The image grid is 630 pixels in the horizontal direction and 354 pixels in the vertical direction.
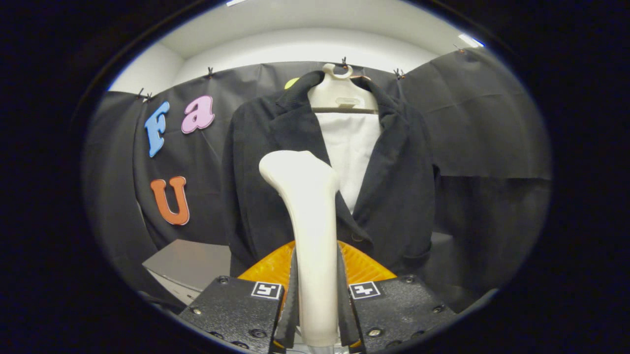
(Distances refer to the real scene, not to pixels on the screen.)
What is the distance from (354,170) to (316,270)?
0.18 m

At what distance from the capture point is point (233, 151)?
0.788ft

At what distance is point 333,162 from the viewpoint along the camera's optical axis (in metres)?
0.24

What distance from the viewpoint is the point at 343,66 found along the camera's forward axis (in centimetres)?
69.6

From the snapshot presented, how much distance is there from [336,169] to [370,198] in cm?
7.3

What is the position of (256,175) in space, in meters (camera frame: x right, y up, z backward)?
(-0.090, 0.006, -0.214)

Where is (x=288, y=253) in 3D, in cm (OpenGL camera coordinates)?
(-2.5, -6.9, -11.3)

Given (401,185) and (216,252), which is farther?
(216,252)

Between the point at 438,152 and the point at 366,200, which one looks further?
the point at 438,152

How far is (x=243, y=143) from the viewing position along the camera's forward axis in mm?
225

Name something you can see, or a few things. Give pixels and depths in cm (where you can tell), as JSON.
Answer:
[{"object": "black jacket", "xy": [394, 186], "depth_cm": 24.2}, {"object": "white hanger", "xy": [342, 93]}, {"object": "cream plastic garment steamer", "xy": [309, 221], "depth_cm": 11.6}]

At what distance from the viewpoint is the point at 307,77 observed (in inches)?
9.88

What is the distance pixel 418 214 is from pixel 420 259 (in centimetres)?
11.8

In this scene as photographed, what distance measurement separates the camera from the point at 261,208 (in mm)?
214

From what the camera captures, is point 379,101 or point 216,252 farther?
point 216,252

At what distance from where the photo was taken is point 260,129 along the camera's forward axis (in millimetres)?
219

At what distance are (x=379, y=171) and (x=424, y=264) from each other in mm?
275

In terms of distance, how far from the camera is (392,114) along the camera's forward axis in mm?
238
